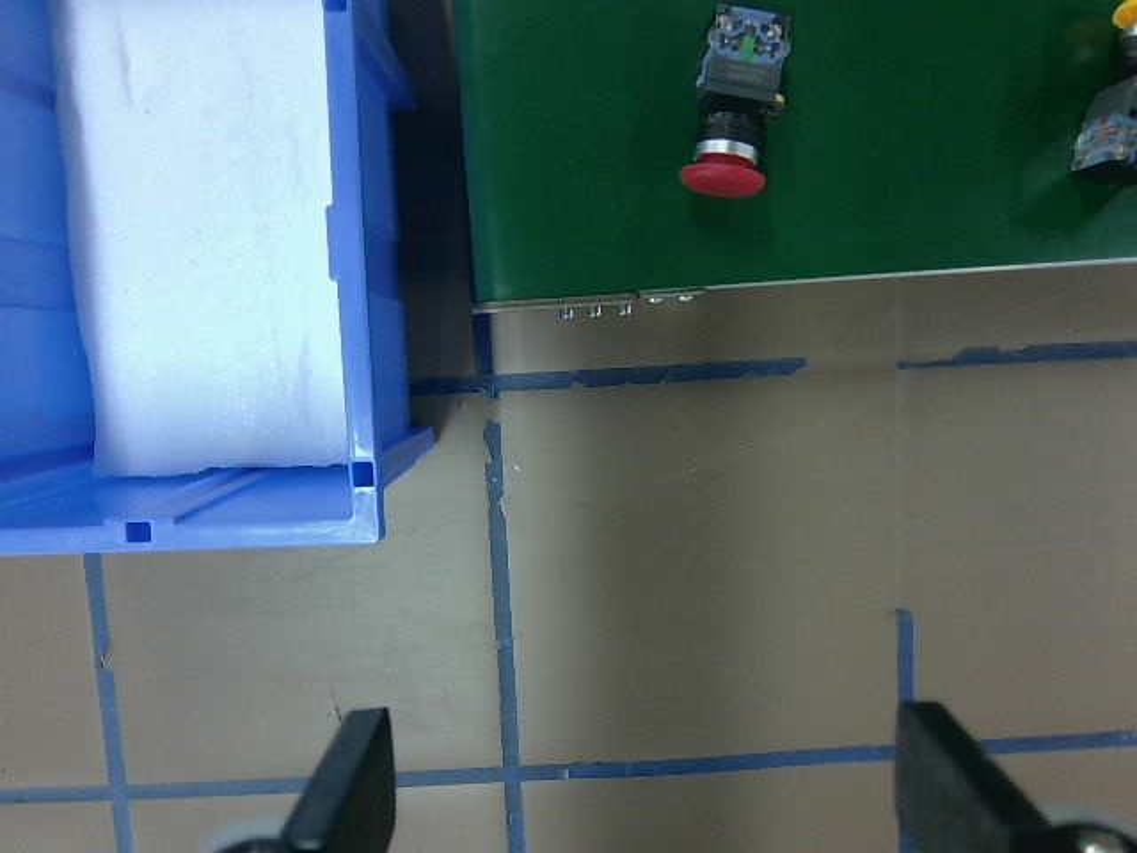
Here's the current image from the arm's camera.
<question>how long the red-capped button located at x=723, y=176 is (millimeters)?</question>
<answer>39</answer>
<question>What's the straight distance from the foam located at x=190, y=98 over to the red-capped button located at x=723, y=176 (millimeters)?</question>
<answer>279</answer>
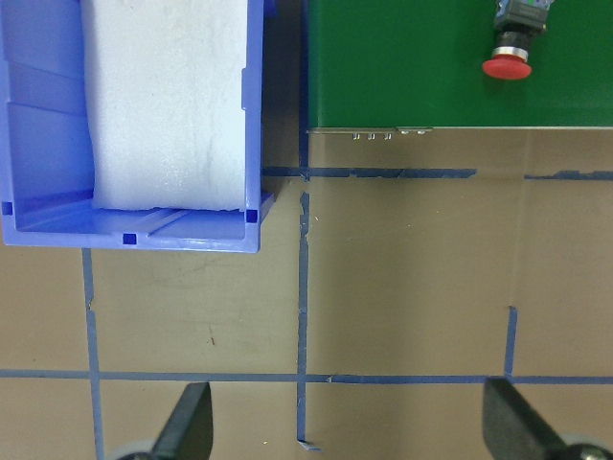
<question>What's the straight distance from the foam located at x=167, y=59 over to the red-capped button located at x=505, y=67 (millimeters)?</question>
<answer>309</answer>
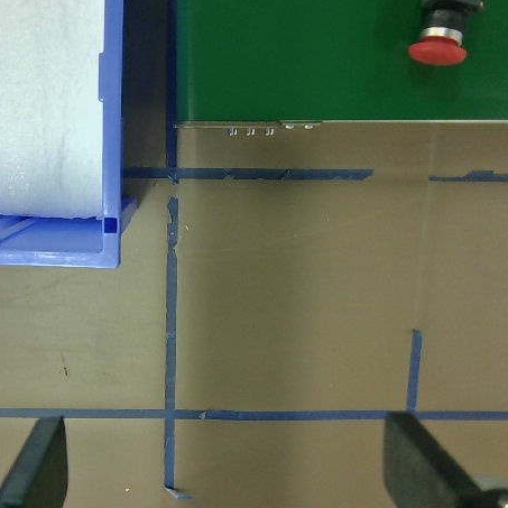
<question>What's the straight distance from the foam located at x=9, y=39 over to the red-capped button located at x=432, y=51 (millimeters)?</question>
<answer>330</answer>
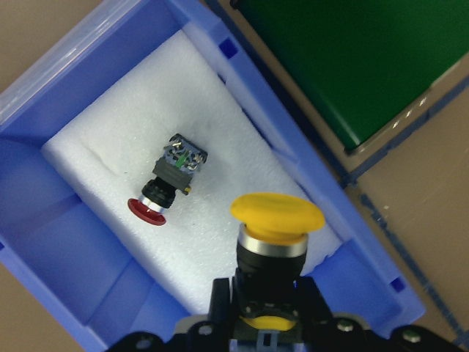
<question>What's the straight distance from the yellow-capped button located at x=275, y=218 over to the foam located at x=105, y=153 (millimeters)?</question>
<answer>223</answer>
